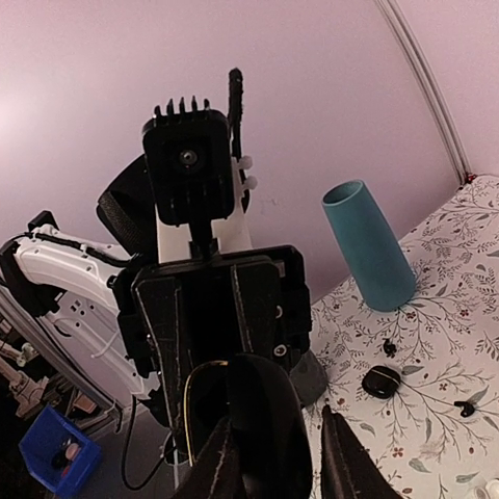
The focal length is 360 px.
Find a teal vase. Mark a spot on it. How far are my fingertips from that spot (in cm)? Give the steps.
Where the fingertips would meet: pixel (281, 428), depth ~ 9.3 cm
Teal vase: pixel (369, 244), depth ~ 51.6 cm
Forward = object depth - fingertip depth = 51.6 - 9.3 = 42.3 cm
Right of the fingertips ~ 13.6 cm
Down from the fingertips ~ -5.6 cm
Total distance = sqrt(forward**2 + right**2 + down**2) = sqrt(42.3**2 + 13.6**2 + (-5.6)**2) = 44.8 cm
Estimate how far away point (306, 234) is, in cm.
73.2
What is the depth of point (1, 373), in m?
0.985
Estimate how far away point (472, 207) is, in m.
0.656
